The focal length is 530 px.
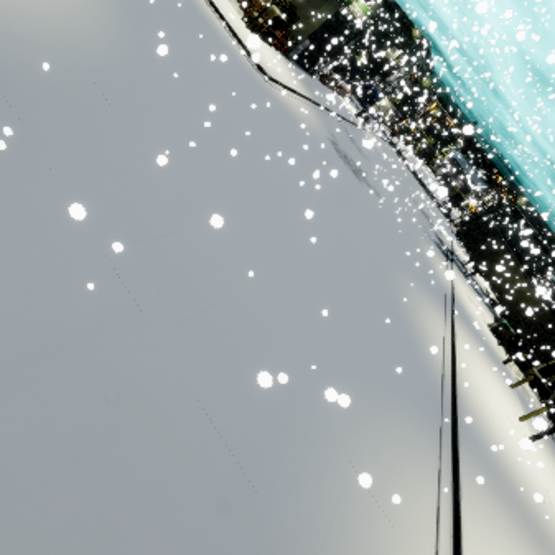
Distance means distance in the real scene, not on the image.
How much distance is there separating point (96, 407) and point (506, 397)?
24.8 metres

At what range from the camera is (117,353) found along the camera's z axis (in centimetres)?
617

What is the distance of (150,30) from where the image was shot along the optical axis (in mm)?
15318

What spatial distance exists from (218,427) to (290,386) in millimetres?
2685

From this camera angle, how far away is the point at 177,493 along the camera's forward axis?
5754mm

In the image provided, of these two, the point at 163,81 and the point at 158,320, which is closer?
the point at 158,320

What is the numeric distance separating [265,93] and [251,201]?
1316 cm

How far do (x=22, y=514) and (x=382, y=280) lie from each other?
1819 cm

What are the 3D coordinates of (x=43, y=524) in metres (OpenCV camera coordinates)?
(-1.97, 2.06, 4.24)

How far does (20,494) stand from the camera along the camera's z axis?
419 cm

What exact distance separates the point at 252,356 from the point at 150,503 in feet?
12.6

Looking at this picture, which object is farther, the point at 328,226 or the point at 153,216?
the point at 328,226

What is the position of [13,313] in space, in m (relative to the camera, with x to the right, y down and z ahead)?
(-2.75, 0.38, 5.13)

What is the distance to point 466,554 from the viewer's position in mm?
11069

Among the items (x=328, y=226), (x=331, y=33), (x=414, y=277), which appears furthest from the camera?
(x=331, y=33)

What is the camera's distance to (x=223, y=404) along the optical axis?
7469 mm

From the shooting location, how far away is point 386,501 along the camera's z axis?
10131 millimetres

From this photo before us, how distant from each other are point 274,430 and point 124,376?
301 cm

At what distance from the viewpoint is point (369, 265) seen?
2084cm

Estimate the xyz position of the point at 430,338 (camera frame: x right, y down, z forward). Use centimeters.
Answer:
(576, 232, 2209)

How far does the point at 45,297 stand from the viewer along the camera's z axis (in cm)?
564

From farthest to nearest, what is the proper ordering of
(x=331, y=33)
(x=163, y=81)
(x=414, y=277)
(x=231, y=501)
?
1. (x=331, y=33)
2. (x=414, y=277)
3. (x=163, y=81)
4. (x=231, y=501)

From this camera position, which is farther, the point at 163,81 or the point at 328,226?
the point at 328,226
